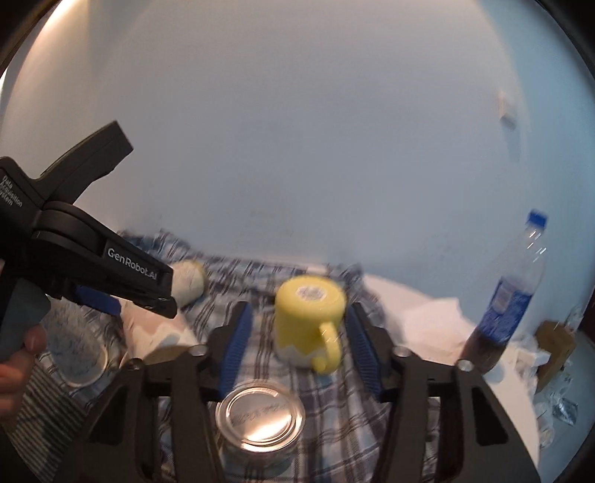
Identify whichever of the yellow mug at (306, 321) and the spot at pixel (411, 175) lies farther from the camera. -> spot at pixel (411, 175)
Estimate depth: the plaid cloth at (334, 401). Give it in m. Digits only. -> 0.20
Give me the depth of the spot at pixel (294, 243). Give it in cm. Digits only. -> 53
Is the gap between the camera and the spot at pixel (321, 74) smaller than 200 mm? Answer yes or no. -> no
